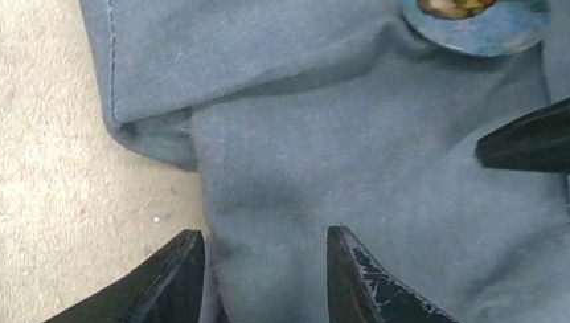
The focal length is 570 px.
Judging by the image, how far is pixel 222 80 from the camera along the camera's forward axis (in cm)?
14.8

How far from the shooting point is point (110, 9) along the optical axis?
14.3 cm

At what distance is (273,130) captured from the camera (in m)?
0.154

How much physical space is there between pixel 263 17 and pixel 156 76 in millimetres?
32

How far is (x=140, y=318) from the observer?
0.088 metres

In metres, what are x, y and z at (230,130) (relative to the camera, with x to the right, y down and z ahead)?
(-0.014, -0.008, 0.151)

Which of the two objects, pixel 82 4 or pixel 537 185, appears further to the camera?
pixel 537 185

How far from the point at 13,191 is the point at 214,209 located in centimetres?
5.9

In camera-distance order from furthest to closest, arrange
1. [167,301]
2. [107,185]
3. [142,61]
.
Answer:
[107,185]
[142,61]
[167,301]

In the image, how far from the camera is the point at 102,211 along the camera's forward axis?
165 mm

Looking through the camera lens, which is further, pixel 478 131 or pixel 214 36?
pixel 478 131

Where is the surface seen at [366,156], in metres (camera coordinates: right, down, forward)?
(0.023, -0.001, 0.161)

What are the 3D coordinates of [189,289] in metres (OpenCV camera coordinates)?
(-0.021, 0.028, 0.125)

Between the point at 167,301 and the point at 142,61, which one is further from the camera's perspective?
the point at 142,61

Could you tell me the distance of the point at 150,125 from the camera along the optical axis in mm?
154

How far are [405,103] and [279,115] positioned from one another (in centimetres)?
3.8

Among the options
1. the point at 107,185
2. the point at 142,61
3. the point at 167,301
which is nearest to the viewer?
the point at 167,301

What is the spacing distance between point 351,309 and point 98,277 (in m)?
0.096

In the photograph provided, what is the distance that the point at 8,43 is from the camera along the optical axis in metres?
0.159

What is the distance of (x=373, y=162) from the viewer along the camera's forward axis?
162 mm

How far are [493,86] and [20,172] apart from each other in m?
0.141

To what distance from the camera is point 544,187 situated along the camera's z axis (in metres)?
0.172

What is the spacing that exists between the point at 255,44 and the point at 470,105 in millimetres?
68
